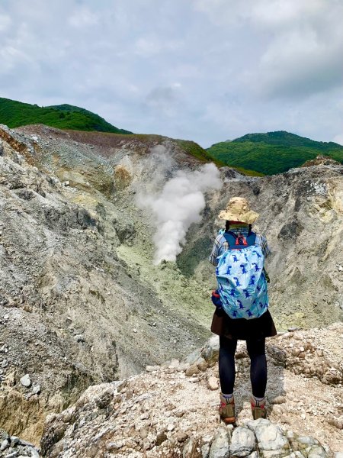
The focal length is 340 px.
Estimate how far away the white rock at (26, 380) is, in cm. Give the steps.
Edges: (24, 375), (29, 387)
True size ≈ 32.7 cm
Size in pixels = √((29 - 24)² + (387 - 375)²) = 13 px
Distance from the camera = focal length × true size / size in pixels = 340 × 32.7 / 13 = 855.2 cm
